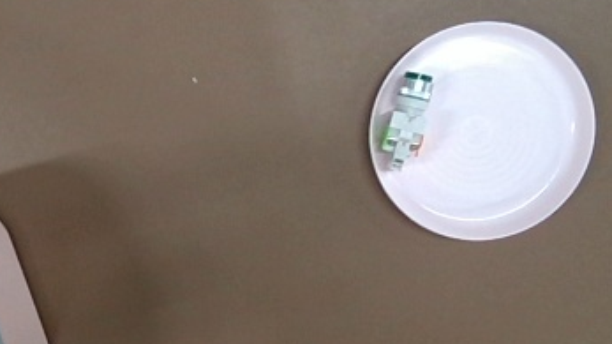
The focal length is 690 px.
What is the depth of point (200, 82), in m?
0.621
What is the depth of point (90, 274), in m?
0.665
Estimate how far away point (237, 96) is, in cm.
61.9
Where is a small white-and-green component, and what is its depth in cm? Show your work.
Pixel: (406, 129)
Edges: (393, 169), (424, 75)
Span in the image = √((424 - 393)² + (169 - 75)²) = 99 px
Real span ≈ 8.2 cm
Distance = focal length · real span / span in the image = 690 · 8.2 / 99 = 57.2 cm
